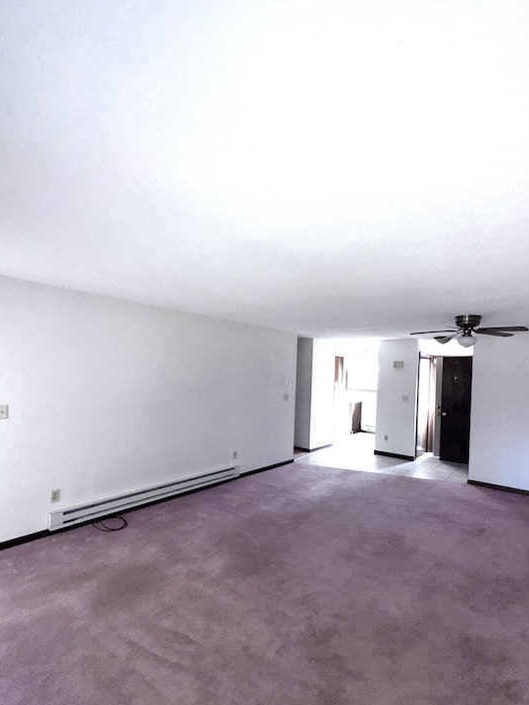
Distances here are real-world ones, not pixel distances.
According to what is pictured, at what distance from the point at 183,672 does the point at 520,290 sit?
344cm

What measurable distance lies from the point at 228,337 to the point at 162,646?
377cm

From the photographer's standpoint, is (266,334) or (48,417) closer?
(48,417)

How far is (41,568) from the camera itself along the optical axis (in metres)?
2.95

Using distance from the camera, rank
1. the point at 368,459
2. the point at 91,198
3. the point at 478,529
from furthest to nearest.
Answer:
the point at 368,459 > the point at 478,529 > the point at 91,198

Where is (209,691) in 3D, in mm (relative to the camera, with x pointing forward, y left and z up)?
(1810, 267, -1638)

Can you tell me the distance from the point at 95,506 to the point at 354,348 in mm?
7024

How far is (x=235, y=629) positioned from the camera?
7.43ft

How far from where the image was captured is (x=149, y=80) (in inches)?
42.0

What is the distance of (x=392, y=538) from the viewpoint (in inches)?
143

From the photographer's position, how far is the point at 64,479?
367cm

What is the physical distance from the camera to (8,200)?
1817 mm

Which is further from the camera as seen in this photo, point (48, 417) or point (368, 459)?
point (368, 459)

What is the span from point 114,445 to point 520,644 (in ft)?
12.0

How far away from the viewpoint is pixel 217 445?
5.25m

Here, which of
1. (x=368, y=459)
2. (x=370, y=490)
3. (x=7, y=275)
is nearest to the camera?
(x=7, y=275)

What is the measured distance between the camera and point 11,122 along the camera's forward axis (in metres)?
1.27

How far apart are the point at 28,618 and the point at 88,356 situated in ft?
7.24

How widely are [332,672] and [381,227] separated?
2.26 metres

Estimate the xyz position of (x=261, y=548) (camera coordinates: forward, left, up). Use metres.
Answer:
(3.38, 0.03, -1.74)

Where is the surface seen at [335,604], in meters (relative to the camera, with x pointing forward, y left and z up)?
(2.54, -0.48, -1.70)

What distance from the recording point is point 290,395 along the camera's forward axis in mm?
6629

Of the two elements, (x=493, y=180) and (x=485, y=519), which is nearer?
(x=493, y=180)
